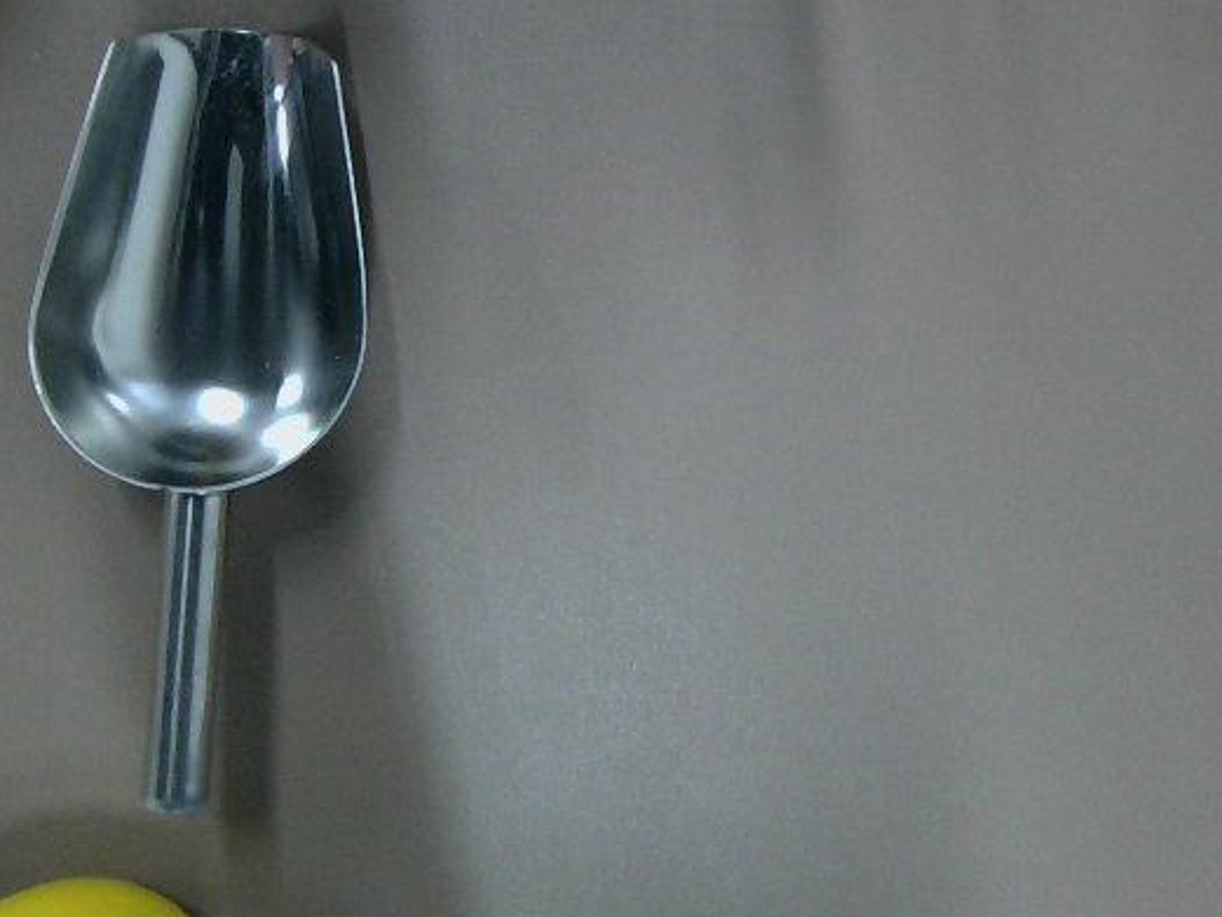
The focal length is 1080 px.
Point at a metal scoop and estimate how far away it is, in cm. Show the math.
Location: (198, 324)
Edges: (31, 366), (310, 447)
Apparent size = √((310 − 31)² + (447 − 366)²) = 291 px
True size ≈ 8.3 cm
Depth = focal length × true size / apparent size = 1080 × 8.3 / 291 = 30.8 cm
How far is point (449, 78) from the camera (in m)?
0.358
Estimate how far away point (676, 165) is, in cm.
36.6
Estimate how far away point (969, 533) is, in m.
0.386
